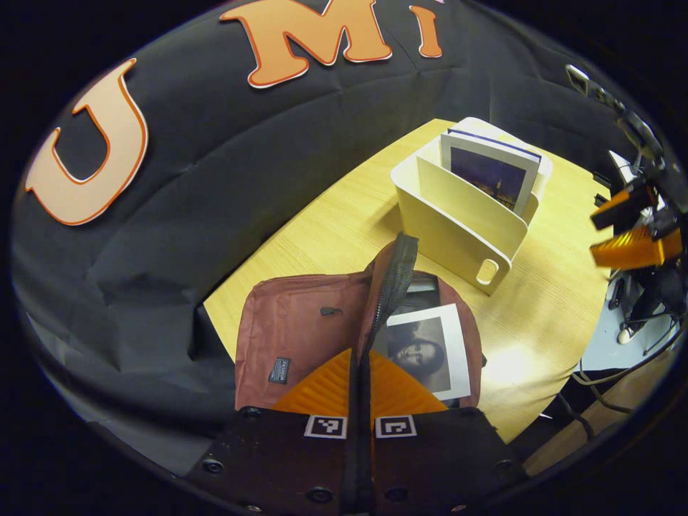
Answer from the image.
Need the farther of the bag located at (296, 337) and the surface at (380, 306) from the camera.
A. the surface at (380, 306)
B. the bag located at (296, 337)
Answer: B. the bag located at (296, 337)
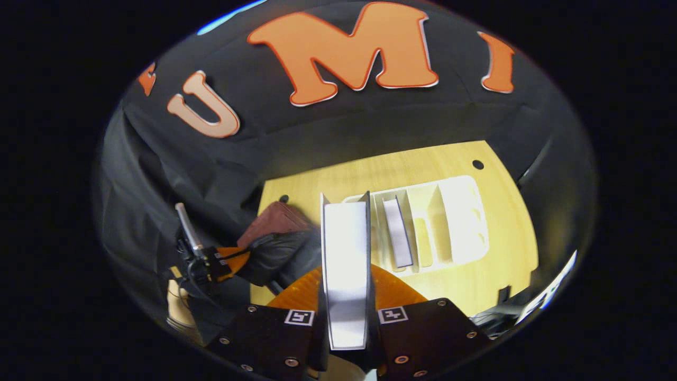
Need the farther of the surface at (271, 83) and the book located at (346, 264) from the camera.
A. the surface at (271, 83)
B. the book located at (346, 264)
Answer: A. the surface at (271, 83)
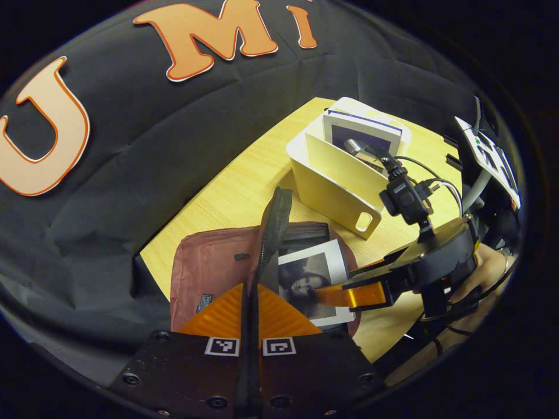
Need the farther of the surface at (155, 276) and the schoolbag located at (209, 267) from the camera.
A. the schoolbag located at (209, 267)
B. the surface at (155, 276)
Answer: B. the surface at (155, 276)
